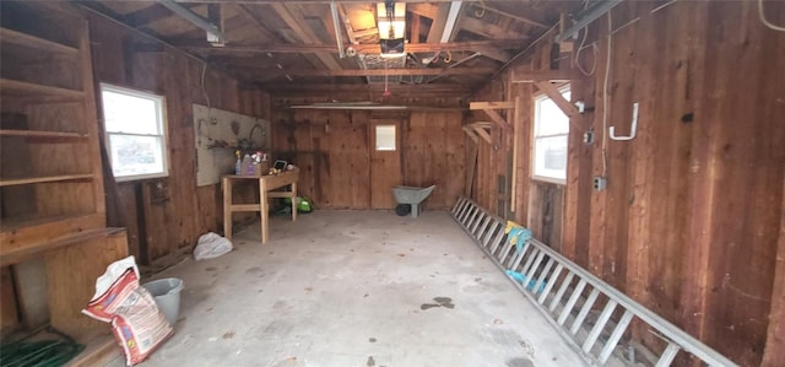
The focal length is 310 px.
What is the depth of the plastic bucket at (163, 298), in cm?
227.0
